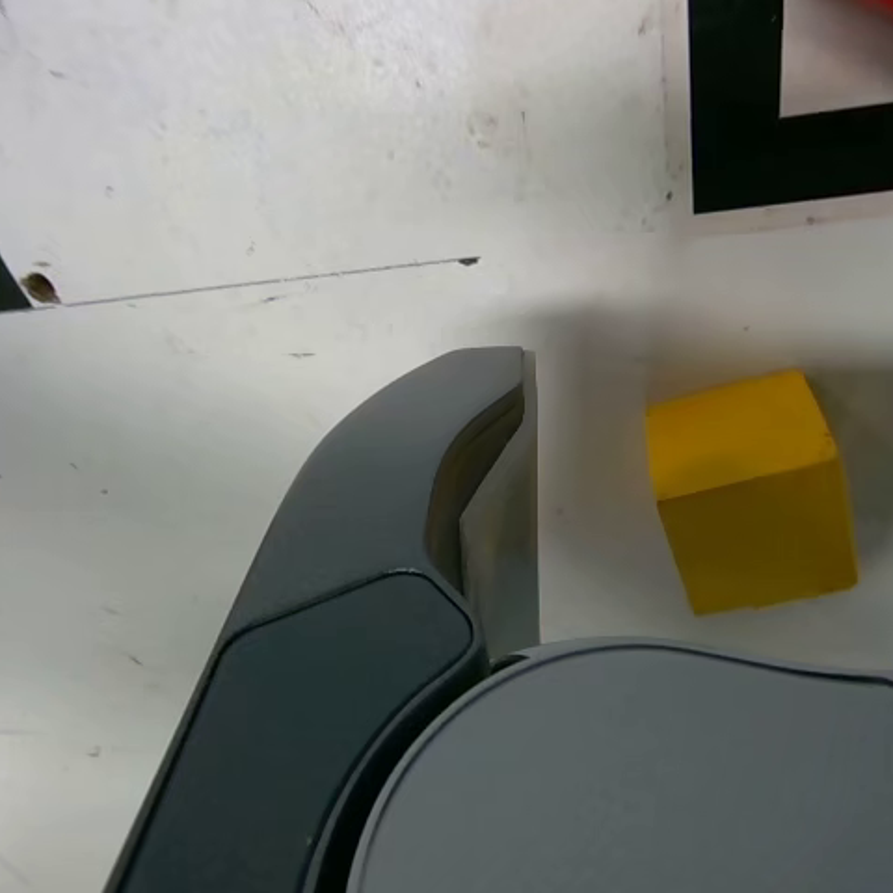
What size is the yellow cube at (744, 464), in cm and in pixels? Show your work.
True size ≈ 5.4 cm
Opposite edges: (727, 386), (776, 602)
Size in pixels = sqrt((776 - 727)^2 + (602 - 386)^2) = 221 px
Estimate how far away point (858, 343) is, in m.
0.177
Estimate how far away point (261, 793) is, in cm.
5.9
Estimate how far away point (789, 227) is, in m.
0.163
